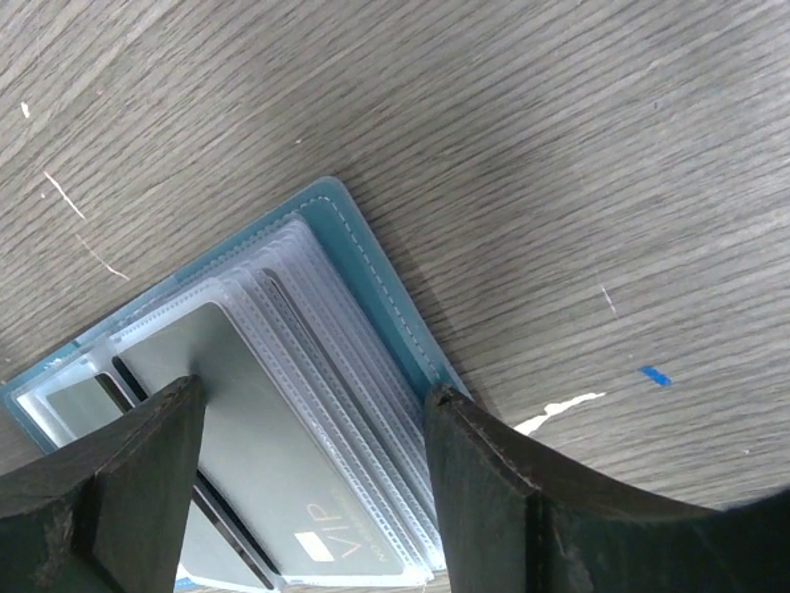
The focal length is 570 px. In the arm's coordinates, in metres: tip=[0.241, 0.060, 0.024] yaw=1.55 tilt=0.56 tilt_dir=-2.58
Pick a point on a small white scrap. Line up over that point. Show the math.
Small white scrap: pixel (553, 409)
Going straight down, the gripper lands at: (311, 393)
Offset right in the picture ~ 0.060 m
Offset up in the picture ~ -0.004 m
Picture right, in the arm's axes = (cos(yaw), sin(yaw)) = (cos(1.55), sin(1.55)) = (0.021, 1.000)
Picture up, in the arm's axes = (-sin(yaw), cos(yaw)) = (-1.000, 0.021)
Move = offset right * picture right + offset up * picture up = 0.060 * (0.021, 1.000) + (-0.004) * (-1.000, 0.021) = (0.005, 0.060) m
Target = tip + move = (0.241, 0.060) + (0.005, 0.060) = (0.246, 0.120) m
Distance to move = sqrt(0.005**2 + 0.060**2) = 0.060 m
Lined up already (within 0.02 m)? 0.060 >= 0.02, so no
